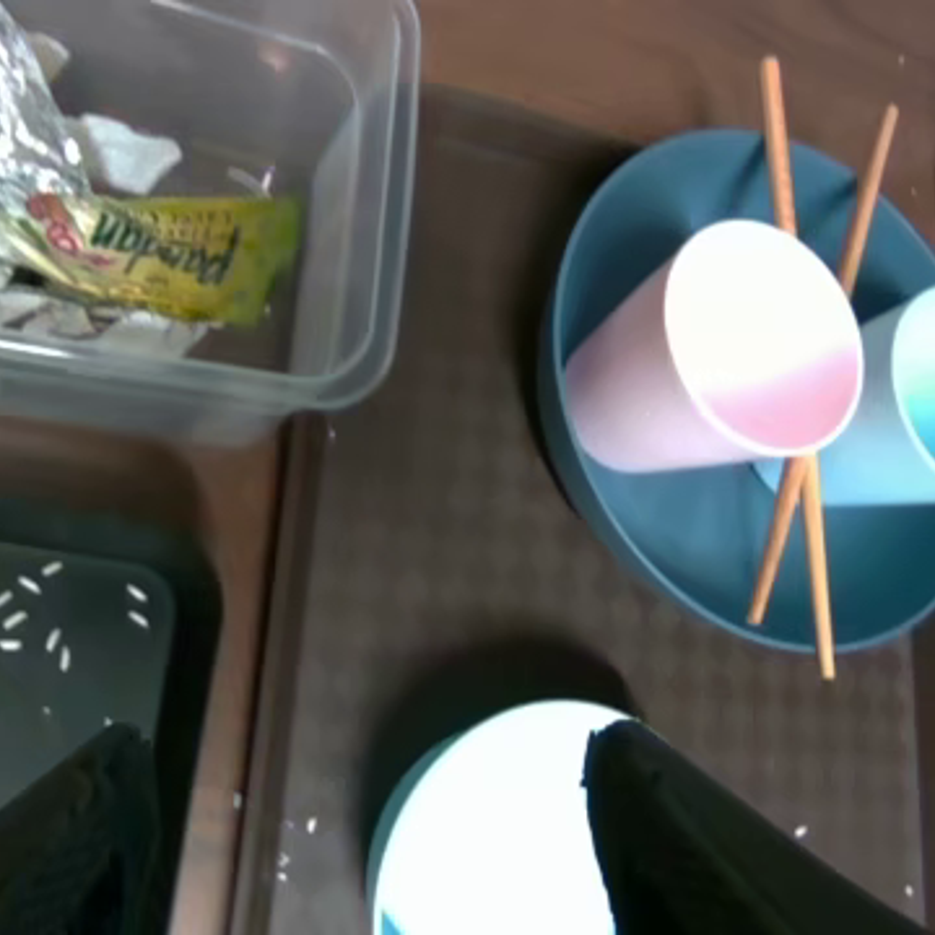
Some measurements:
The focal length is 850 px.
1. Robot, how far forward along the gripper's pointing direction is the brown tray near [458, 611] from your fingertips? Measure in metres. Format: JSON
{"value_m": 0.183}
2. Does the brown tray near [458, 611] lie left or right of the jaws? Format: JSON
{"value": "right"}
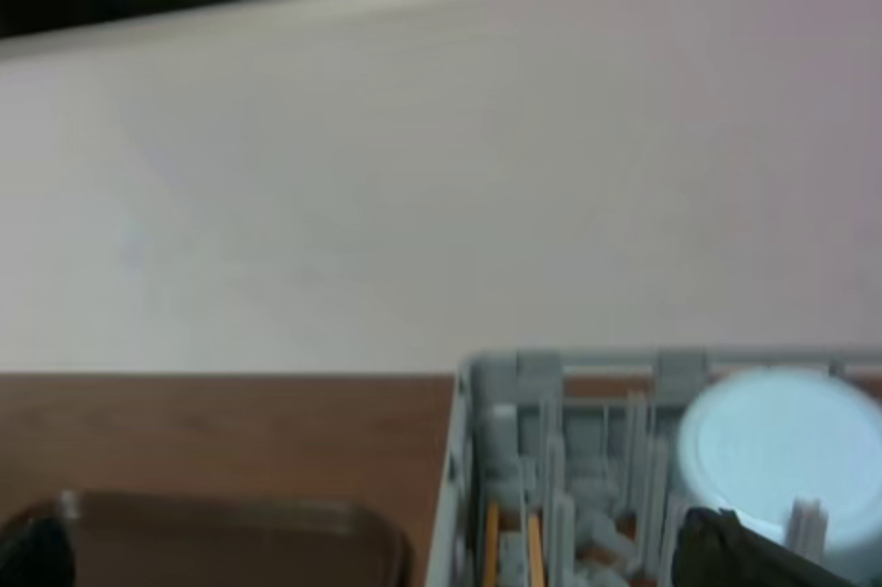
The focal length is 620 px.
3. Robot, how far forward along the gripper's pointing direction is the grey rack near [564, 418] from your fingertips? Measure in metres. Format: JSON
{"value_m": 0.317}
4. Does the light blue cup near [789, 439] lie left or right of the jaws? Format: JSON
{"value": "right"}
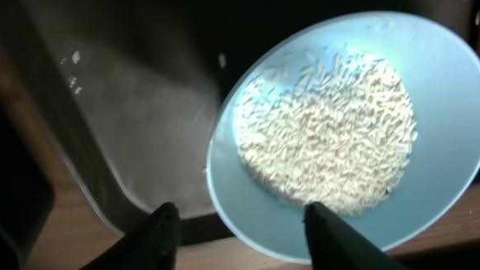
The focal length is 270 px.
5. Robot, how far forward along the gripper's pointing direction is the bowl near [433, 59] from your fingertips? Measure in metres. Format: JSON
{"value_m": 0.040}
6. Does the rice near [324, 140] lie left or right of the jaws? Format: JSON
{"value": "right"}
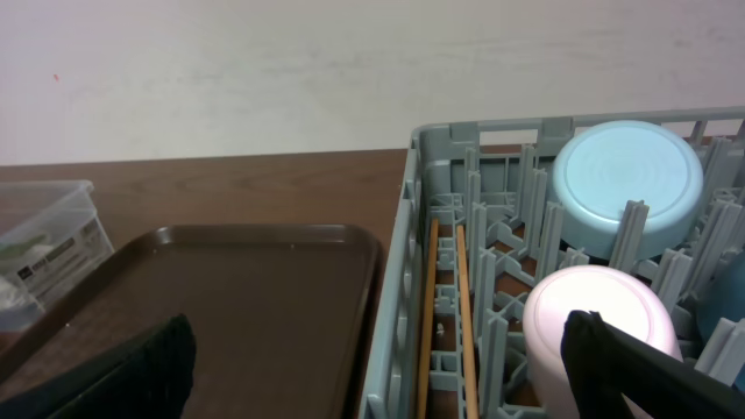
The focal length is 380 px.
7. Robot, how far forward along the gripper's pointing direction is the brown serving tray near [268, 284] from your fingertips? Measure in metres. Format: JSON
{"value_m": 0.234}
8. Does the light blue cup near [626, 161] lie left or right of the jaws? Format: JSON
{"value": "right"}
